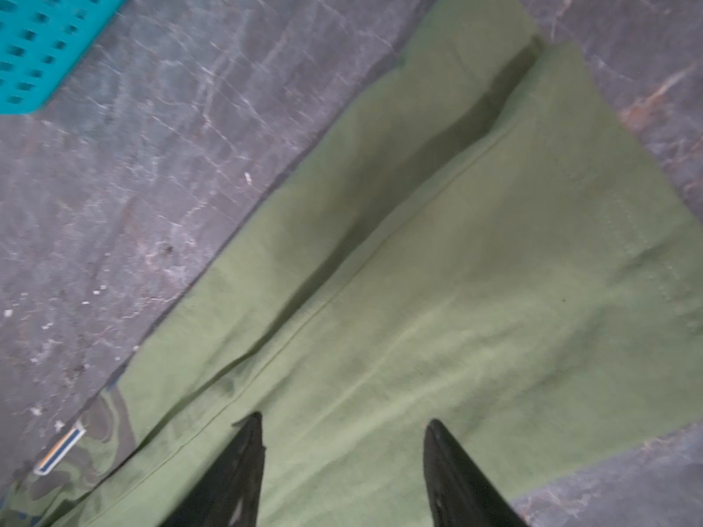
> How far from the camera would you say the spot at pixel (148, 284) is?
18.5cm
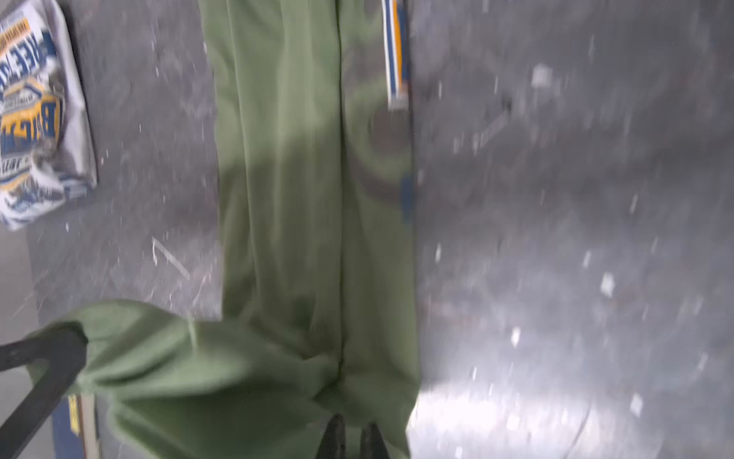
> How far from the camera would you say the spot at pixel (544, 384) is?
17.6cm
